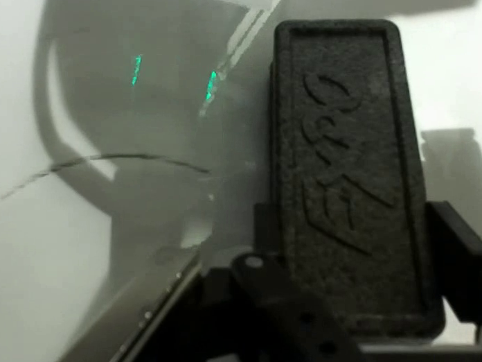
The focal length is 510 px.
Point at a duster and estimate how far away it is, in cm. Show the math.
Position in the image: (357, 175)
Edges: (271, 192), (421, 170)
Size in the image = √((421 − 271)² + (192 − 170)²) = 152 px
Real size ≈ 4.7 cm
Depth = focal length × real size ÷ size in the image = 510 × 4.7 ÷ 152 = 15.8 cm
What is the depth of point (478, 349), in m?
0.098
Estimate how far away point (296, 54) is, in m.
0.178
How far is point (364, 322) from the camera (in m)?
0.138
